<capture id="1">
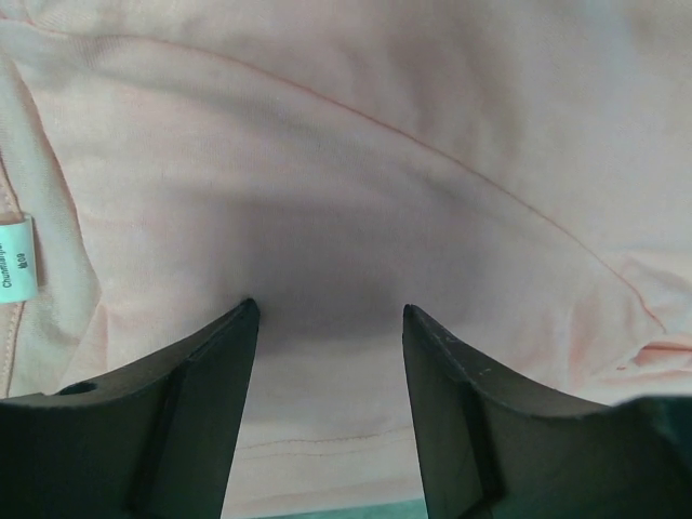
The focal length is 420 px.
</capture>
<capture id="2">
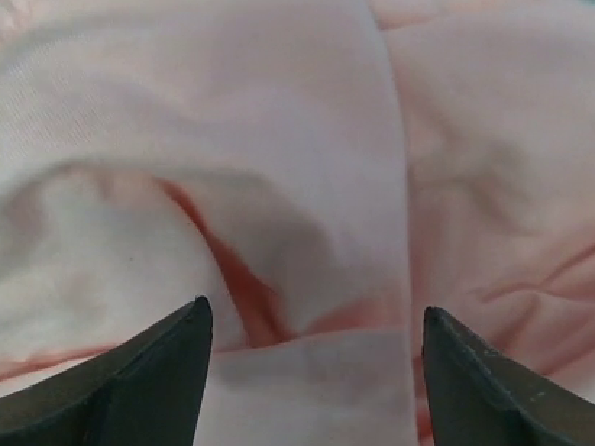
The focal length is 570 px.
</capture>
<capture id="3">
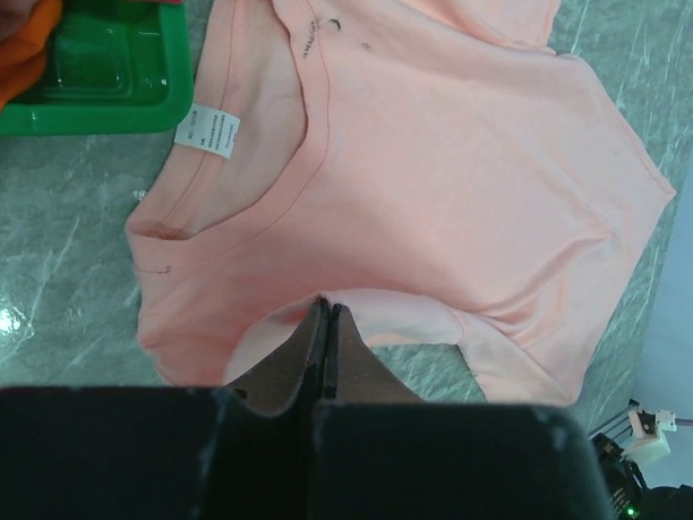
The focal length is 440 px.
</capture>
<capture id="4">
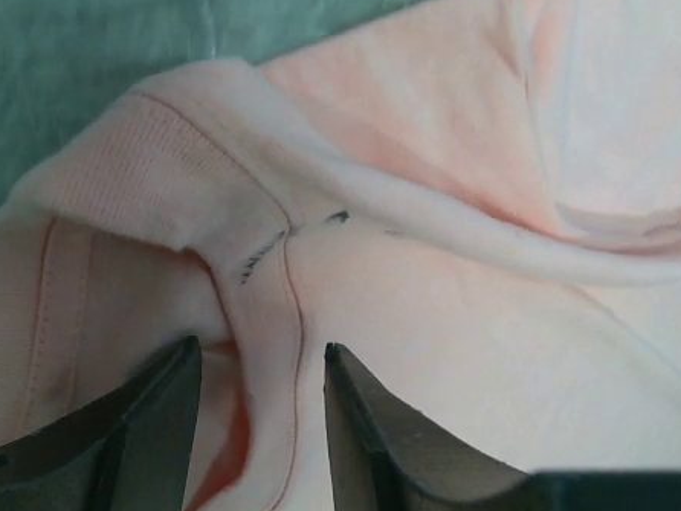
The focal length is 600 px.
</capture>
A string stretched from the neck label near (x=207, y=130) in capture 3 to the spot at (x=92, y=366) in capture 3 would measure 155 mm.
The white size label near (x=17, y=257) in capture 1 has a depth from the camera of 127 mm.
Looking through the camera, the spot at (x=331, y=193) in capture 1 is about 136 mm away.
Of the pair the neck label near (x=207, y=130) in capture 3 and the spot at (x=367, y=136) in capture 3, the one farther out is the spot at (x=367, y=136) in capture 3.
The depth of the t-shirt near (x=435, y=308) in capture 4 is 206 mm.
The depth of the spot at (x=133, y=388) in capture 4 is 104 mm.
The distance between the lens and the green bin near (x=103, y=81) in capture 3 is 228 mm.
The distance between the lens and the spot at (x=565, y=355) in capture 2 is 174 mm.
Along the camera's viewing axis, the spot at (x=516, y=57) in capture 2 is 180 mm out.
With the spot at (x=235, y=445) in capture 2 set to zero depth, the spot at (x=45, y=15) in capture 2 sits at -48 mm.
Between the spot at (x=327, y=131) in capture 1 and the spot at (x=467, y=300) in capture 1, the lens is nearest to the spot at (x=327, y=131) in capture 1.
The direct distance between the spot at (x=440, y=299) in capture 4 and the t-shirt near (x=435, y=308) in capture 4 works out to 3 mm.
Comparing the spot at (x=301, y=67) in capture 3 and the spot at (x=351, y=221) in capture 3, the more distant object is the spot at (x=351, y=221) in capture 3.
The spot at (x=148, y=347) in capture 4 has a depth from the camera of 137 mm.
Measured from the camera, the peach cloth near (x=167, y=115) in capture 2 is 138 mm away.
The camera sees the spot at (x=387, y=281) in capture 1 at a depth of 156 mm.
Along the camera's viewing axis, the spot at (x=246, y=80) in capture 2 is 147 mm out.
